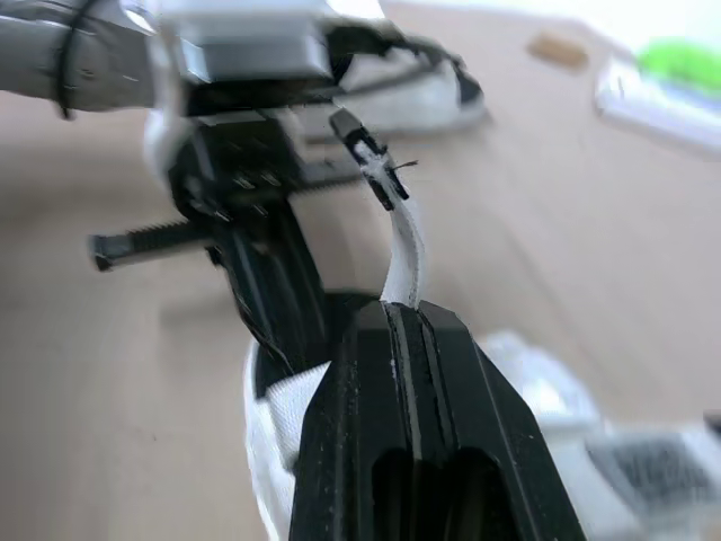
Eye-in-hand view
Compute the depth of the point at x=646, y=91 in camera coordinates. Tell me briefly.
Answer: Approximately 0.441 m.
How far into the scene is the point at x=236, y=204, counting from the camera? Tell me briefly.
Answer: 0.158 m from the camera.
Along the viewing direction, how far away is the point at x=497, y=249? Tell me briefly.
Answer: The point at x=497, y=249 sits about 0.278 m away.
